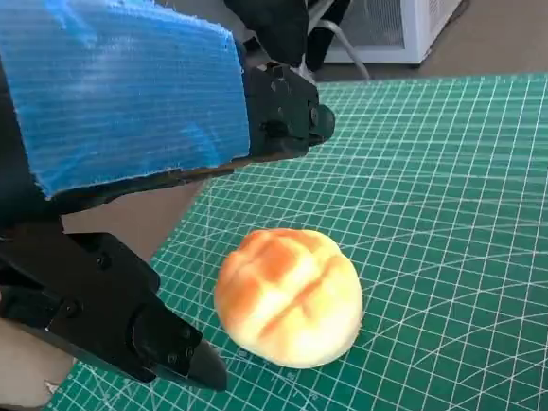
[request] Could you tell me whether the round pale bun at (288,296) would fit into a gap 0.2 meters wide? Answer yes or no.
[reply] yes
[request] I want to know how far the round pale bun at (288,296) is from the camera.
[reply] 174 millimeters
